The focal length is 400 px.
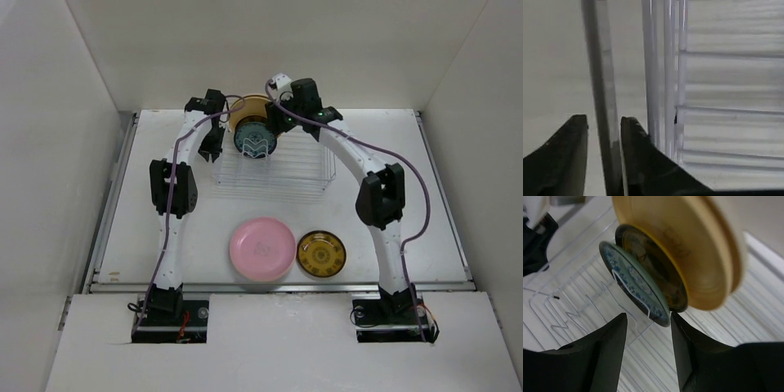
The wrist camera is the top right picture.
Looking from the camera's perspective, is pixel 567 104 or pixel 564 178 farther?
pixel 567 104

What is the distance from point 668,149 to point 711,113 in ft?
0.123

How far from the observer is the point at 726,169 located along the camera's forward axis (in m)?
0.253

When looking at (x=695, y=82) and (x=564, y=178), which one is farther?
(x=695, y=82)

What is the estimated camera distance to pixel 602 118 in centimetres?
23.2

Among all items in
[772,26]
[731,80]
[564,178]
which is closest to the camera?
[564,178]

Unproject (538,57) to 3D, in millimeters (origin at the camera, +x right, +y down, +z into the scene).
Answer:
(-61, -21, 207)

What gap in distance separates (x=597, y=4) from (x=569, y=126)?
0.079m

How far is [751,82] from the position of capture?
21.1cm

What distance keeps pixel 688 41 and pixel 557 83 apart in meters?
0.076

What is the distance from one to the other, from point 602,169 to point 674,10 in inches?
4.90

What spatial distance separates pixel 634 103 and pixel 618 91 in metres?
0.012

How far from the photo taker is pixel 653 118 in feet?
0.753

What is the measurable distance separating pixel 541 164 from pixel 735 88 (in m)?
0.140

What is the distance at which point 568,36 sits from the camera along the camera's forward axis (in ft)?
0.650

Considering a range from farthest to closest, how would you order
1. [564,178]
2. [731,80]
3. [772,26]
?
[731,80]
[772,26]
[564,178]

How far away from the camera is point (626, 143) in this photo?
11.3cm

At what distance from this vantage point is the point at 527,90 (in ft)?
0.730

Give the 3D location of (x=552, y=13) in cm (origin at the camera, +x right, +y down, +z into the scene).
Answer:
(-5.0, -4.1, 19.1)

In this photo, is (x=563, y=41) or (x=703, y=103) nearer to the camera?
(x=563, y=41)

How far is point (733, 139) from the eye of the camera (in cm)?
23.7

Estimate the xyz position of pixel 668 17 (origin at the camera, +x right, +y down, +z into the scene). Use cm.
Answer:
(0.7, -3.8, 18.9)

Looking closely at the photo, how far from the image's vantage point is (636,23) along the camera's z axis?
192 millimetres
